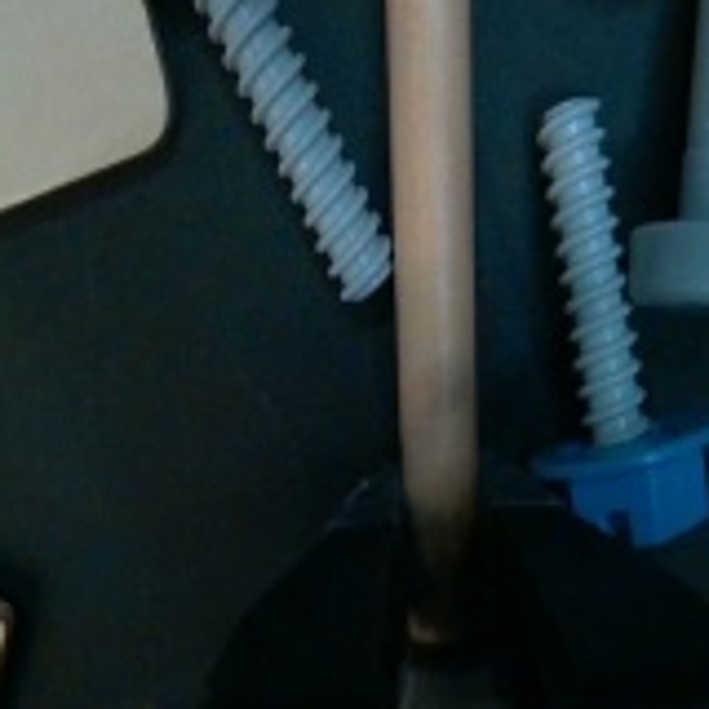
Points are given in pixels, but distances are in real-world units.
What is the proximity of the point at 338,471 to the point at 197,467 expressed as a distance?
2.8 cm

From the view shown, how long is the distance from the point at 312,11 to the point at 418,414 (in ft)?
0.186

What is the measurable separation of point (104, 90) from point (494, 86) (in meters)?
0.069

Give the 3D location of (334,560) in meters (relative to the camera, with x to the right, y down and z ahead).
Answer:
(-0.003, 0.022, 0.100)

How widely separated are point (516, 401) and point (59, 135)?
3.58 inches

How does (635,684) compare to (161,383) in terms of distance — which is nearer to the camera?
(635,684)

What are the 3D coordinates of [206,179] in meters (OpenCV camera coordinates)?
(-0.027, -0.024, 0.132)

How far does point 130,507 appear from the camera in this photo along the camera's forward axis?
0.142m

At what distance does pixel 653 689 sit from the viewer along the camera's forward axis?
0.069 metres

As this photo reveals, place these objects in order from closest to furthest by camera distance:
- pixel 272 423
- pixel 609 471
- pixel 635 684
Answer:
1. pixel 635 684
2. pixel 609 471
3. pixel 272 423

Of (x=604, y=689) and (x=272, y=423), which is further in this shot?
(x=272, y=423)

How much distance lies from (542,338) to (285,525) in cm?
5.8

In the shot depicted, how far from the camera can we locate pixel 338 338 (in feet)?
0.441

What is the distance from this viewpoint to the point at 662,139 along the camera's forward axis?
0.125 meters

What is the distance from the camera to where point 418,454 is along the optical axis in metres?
0.120

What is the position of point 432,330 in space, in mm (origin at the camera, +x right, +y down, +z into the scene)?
(13, -3, 116)

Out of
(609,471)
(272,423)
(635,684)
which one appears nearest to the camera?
(635,684)

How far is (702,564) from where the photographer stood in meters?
0.136

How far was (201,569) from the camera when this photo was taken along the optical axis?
0.143m

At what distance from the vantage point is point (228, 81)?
0.426 feet

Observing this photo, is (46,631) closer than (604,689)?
No

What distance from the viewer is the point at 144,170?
0.132 metres

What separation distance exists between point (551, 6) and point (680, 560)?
85 mm
